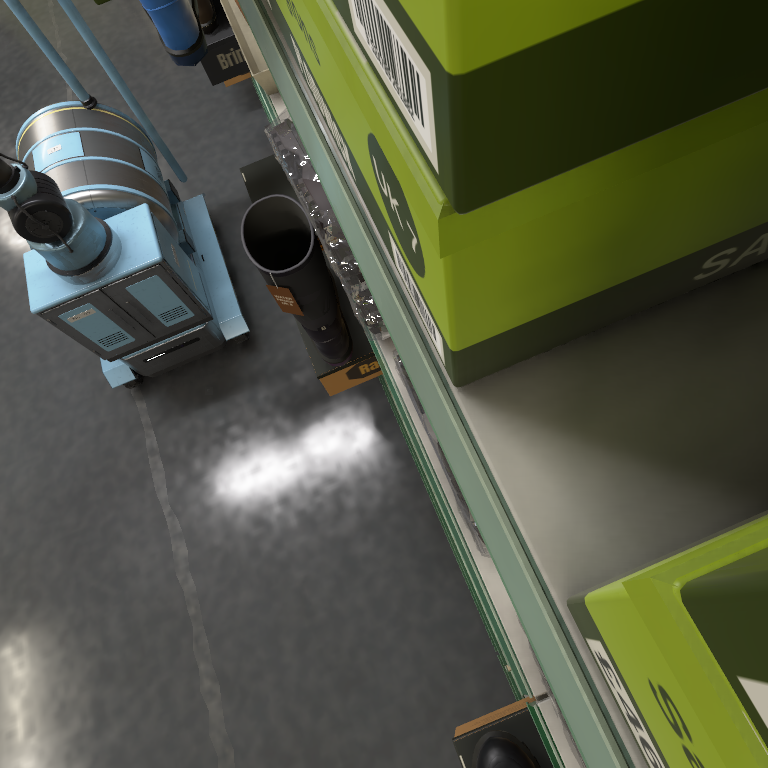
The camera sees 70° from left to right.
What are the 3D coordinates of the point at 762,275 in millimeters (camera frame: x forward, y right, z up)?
(222, 153, 44)

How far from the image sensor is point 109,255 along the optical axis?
5.015 feet

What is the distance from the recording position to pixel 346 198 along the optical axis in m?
0.273

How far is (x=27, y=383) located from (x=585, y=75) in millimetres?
2554

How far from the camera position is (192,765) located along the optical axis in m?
1.583

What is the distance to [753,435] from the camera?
0.199m

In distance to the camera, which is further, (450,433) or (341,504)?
(341,504)

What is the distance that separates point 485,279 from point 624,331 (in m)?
0.095

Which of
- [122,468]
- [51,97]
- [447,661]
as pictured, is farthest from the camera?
[51,97]

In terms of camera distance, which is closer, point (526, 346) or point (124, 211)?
point (526, 346)

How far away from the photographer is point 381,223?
9.22 inches

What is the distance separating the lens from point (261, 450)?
75.98 inches

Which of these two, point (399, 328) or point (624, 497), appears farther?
point (399, 328)

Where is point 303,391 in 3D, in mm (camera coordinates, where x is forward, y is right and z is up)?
(1995, -293, -27)

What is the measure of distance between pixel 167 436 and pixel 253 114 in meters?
1.593

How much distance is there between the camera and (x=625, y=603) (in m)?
0.115

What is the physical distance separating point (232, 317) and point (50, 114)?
0.829 metres

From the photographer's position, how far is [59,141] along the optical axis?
167.0 centimetres

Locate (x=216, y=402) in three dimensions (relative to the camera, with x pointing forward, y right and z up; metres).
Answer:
(2.031, -0.620, -0.068)

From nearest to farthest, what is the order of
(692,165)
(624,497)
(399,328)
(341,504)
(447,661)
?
(692,165) → (624,497) → (399,328) → (447,661) → (341,504)

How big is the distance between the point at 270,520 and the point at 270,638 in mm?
358

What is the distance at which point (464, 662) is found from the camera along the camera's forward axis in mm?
1581

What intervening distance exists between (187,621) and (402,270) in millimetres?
1824
